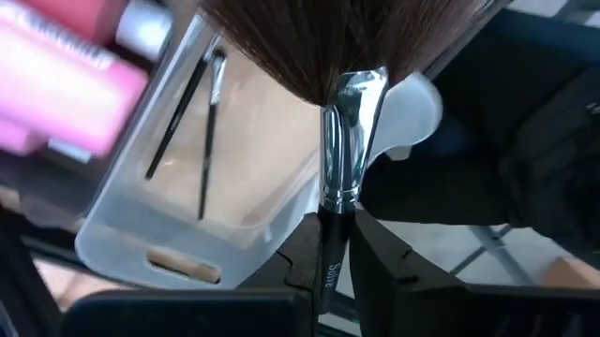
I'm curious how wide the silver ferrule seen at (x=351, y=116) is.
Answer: 15 mm
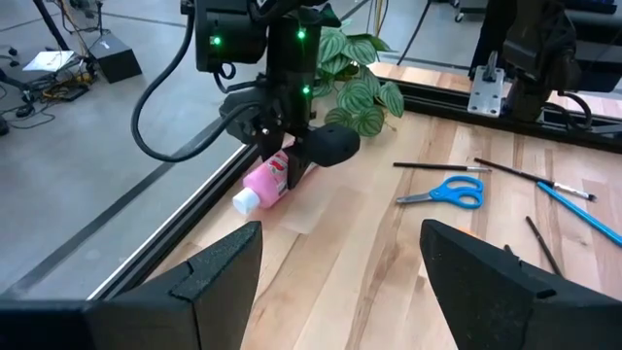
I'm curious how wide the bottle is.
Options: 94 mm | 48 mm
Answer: 48 mm
